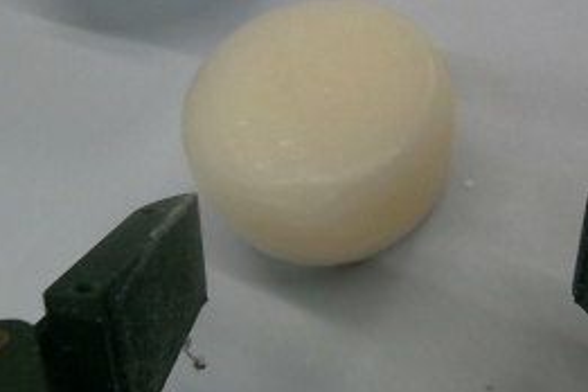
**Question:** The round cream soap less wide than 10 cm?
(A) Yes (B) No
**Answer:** (A) Yes

